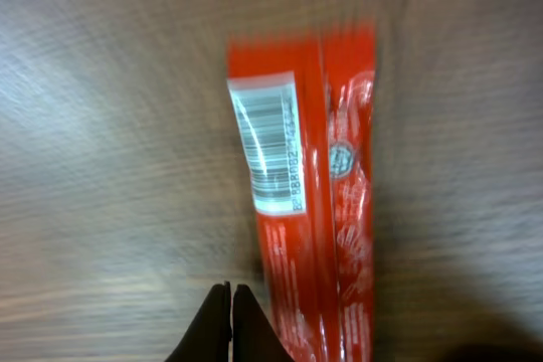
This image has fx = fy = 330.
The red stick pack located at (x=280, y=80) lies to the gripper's right.
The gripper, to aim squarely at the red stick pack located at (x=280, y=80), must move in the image up.
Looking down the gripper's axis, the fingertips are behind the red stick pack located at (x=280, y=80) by 0.9 cm.
